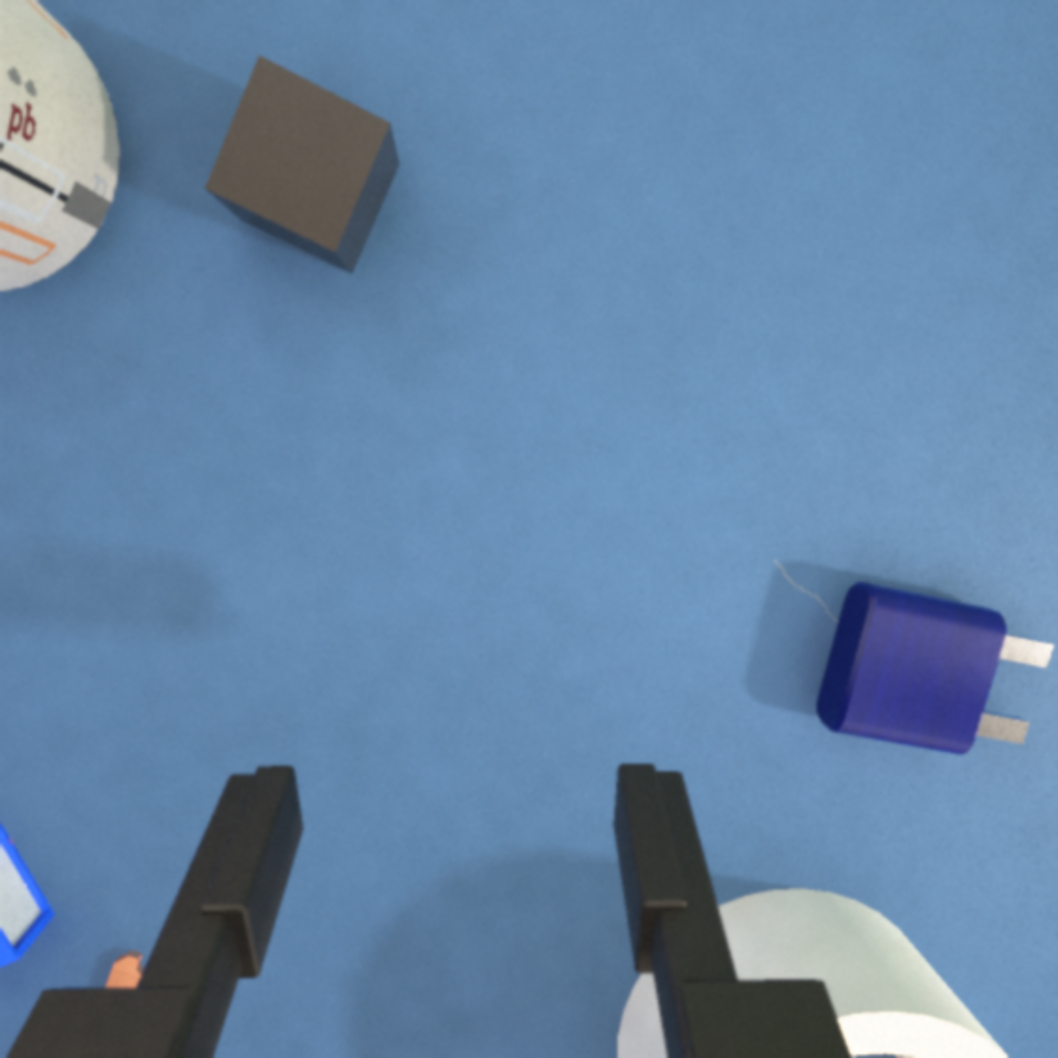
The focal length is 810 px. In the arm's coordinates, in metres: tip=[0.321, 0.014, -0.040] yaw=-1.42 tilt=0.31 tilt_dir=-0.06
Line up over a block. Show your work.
Block: at (305, 165)
Going straight down, the gripper lands at: (457, 690)
Offset right in the picture ≈ -0.030 m
Offset up in the picture ≈ 0.122 m
Picture right, in the arm's axes = (cos(yaw), sin(yaw)) = (cos(-1.42), sin(-1.42)) = (0.150, -0.989)
Picture up, in the arm's axes = (-sin(yaw), cos(yaw)) = (0.989, 0.150)
Move = offset right * picture right + offset up * picture up = -0.030 * (0.150, -0.989) + 0.122 * (0.989, 0.150) = (0.116, 0.048) m
New position = tip + move = (0.321, 0.014) + (0.116, 0.048) = (0.437, 0.062) m
Length of the move = sqrt(0.116^2 + 0.048^2) = 0.126 m
Lined up already (within 0.02 m)? 0.126 >= 0.02, so no
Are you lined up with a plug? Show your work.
Plug: at (919, 669)
Going straight down, the gripper lands at: (457, 690)
Offset right in the picture ≈ 0.118 m
Offset up in the picture ≈ 0.007 m
Picture right, in the arm's axes = (cos(yaw), sin(yaw)) = (cos(-1.42), sin(-1.42)) = (0.150, -0.989)
Picture up, in the arm's axes = (-sin(yaw), cos(yaw)) = (0.989, 0.150)
Move = offset right * picture right + offset up * picture up = 0.118 * (0.150, -0.989) + 0.007 * (0.989, 0.150) = (0.025, -0.116) m
New position = tip + move = (0.321, 0.014) + (0.025, -0.116) = (0.346, -0.102) m
Length of the move = sqrt(0.025^2 + (-0.116)^2) = 0.119 m
Lined up (within 0.02 m)? 0.119 >= 0.02, so no
